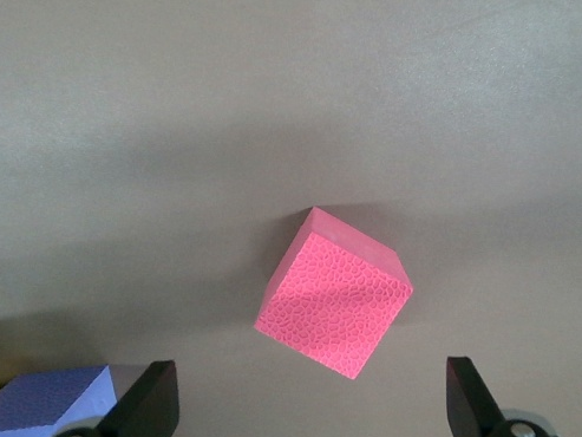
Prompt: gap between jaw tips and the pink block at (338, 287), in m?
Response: 0.068

